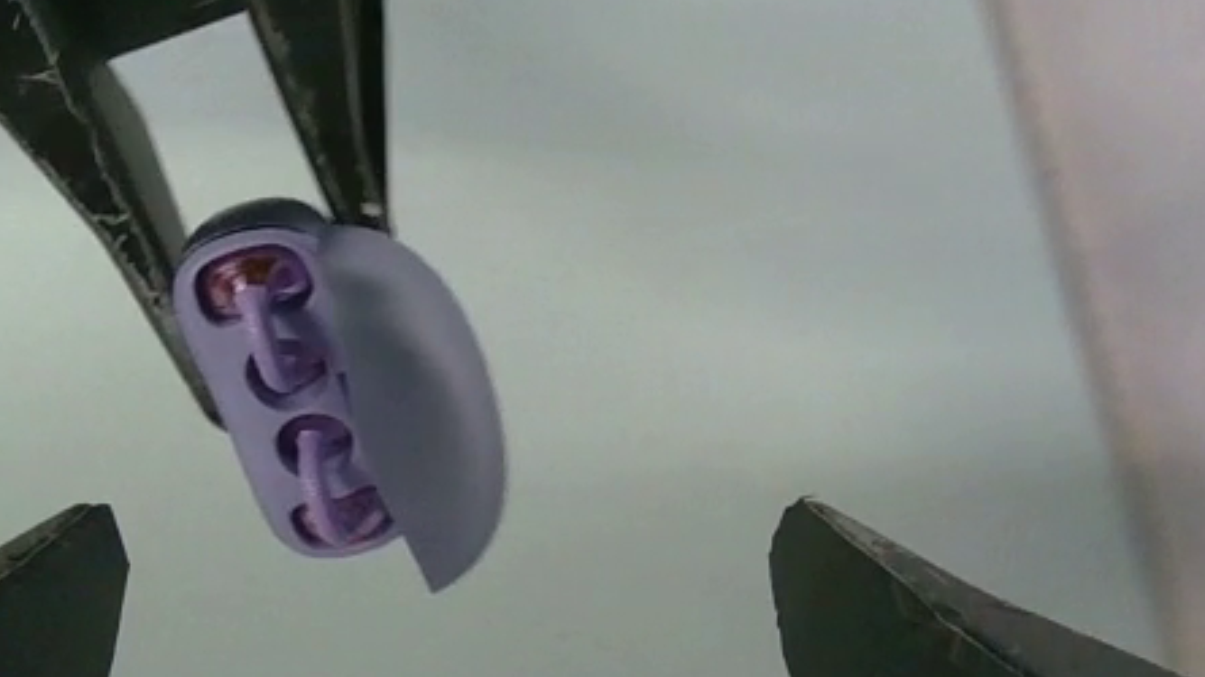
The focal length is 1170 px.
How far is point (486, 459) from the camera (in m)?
0.174
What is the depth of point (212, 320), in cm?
18.0
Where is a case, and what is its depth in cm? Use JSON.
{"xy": [337, 391], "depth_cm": 17.9}
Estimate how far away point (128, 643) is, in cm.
46.8
